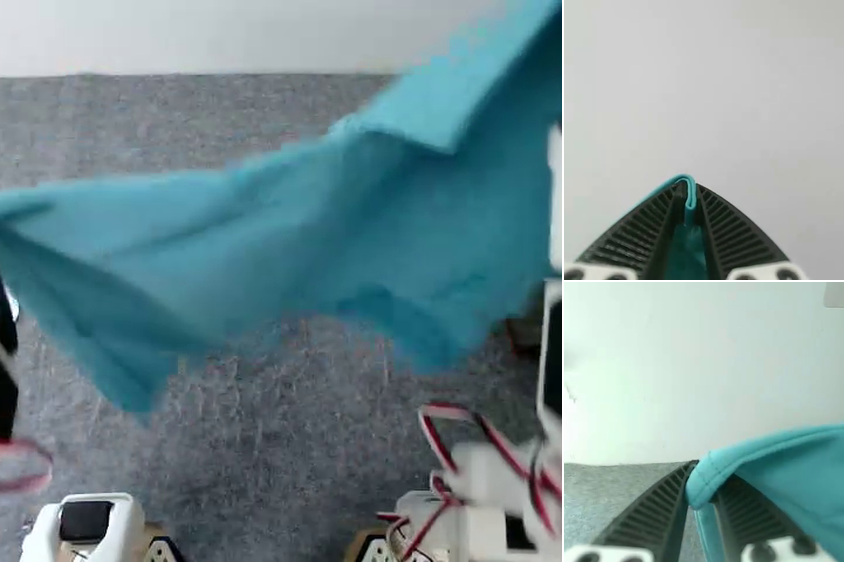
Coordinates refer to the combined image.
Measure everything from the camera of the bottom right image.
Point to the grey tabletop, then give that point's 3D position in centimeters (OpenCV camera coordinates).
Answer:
(572,486), at (-29.4, 14.5, 60.8)

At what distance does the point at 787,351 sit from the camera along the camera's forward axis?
1.657 ft

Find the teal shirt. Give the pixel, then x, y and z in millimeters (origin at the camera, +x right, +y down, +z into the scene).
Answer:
[811,469], at (60, 26, 144)

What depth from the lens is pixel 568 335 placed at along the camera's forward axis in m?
0.497

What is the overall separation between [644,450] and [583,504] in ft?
0.548

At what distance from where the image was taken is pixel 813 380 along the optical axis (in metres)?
0.535

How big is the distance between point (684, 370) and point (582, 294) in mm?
214

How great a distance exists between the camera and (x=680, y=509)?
0.103 meters

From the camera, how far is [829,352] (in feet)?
1.658

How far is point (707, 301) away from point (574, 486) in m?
0.485

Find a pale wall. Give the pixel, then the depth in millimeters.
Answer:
(706, 369), 527 millimeters

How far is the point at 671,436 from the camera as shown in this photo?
2.019ft

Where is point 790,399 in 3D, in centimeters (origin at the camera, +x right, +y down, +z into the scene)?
(18.8, -4.8, 55.8)

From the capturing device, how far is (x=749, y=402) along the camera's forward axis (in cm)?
56.4

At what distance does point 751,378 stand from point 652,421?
238 millimetres

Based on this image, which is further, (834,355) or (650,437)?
(650,437)

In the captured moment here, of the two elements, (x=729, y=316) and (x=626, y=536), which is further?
(x=729, y=316)

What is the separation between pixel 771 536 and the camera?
8.2 centimetres

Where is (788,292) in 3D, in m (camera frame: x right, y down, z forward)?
(0.147, -0.225, 0.452)

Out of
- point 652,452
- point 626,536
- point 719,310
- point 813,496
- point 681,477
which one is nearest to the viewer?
point 626,536
